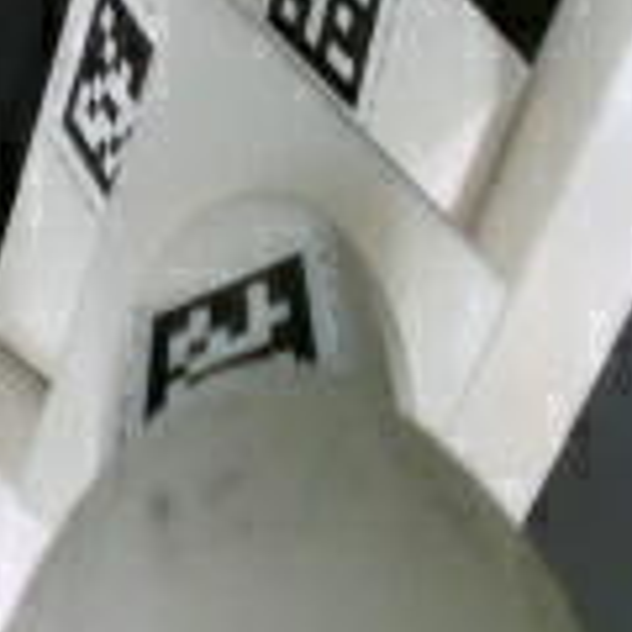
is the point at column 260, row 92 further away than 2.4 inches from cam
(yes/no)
yes
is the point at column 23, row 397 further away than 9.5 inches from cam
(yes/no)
no
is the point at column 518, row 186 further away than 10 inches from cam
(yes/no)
no
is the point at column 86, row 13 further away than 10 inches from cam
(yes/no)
no
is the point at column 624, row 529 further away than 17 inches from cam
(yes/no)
no
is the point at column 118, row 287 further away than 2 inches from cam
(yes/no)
yes
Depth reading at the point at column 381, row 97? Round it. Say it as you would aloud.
six inches
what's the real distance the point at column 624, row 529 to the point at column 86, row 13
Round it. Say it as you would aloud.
six inches
